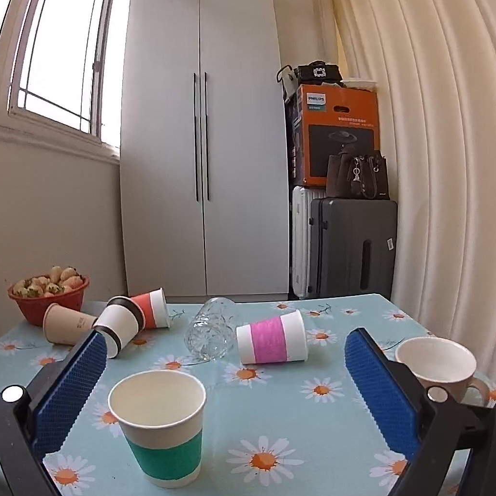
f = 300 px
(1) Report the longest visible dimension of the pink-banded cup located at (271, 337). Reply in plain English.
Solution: The real-world length of the pink-banded cup located at (271, 337) comes to approximately 9.3 cm.
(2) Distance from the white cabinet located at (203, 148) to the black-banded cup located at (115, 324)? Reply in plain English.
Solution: The segment joining the black-banded cup located at (115, 324) and the white cabinet located at (203, 148) has a length of 143.4 cm.
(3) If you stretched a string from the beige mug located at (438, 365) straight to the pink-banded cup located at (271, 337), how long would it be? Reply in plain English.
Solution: A string stretched from the beige mug located at (438, 365) to the pink-banded cup located at (271, 337) would measure 22.4 cm.
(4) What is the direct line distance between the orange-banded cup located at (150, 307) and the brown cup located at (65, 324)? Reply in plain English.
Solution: distance from the orange-banded cup located at (150, 307) to the brown cup located at (65, 324) is roughly 15.1 cm
